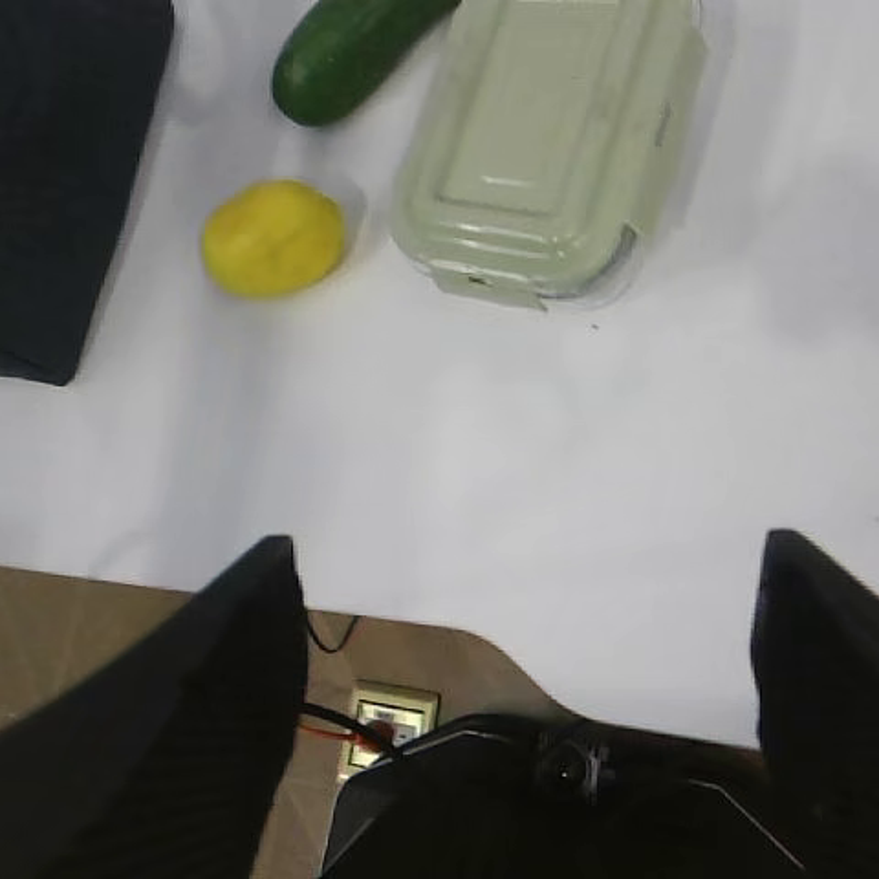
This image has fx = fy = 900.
[request] What distance along the pointing axis separates the jaws from the lemon at (273, 238)?
A. 18.0 cm
B. 48.3 cm
C. 29.4 cm
[reply] C
[request] Along the gripper's pointing direction, how far is the fingertip plane from the cucumber at (341, 50)?
A. 35.6 cm
B. 69.0 cm
[reply] A
[request] alignment move for the cucumber at (341, 50)?
A. right: 7.8 cm, down: 5.0 cm
B. right: 7.8 cm, up: 5.0 cm
C. left: 7.8 cm, up: 5.0 cm
D. left: 7.8 cm, down: 5.0 cm
[reply] C
[request] Which way should I jog the tool to line it up with the lemon at (273, 238), left or right?
A. left
B. right
[reply] A
